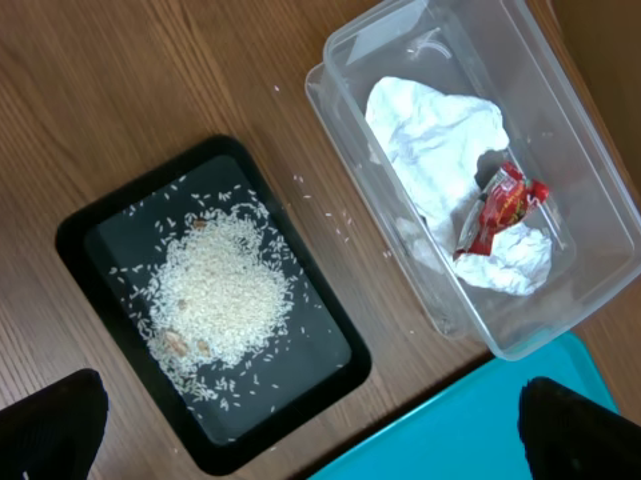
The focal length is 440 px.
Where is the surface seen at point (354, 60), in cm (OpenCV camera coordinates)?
(3.4, -17.8, 43.1)

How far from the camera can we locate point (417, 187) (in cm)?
43.1

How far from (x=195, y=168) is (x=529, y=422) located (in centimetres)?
38.5

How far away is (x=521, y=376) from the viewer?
18.91 inches

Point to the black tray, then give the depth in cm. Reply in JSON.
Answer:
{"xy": [87, 240], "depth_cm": 40.3}

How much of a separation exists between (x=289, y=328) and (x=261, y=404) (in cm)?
8.0

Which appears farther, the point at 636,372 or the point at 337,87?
the point at 636,372

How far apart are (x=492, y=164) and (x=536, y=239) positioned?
9.3 cm

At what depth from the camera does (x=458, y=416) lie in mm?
466

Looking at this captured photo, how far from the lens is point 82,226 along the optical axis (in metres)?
0.402

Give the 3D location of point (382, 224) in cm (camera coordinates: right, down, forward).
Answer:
(6.4, -1.6, 45.5)

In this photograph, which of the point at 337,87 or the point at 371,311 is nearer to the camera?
the point at 337,87

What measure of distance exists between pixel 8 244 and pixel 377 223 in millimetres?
352

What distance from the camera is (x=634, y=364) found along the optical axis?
20.11 inches

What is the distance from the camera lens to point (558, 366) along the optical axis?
488 millimetres

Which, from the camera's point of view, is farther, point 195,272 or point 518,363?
point 518,363

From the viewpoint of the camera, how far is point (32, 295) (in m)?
0.394

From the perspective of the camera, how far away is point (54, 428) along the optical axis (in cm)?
7.6
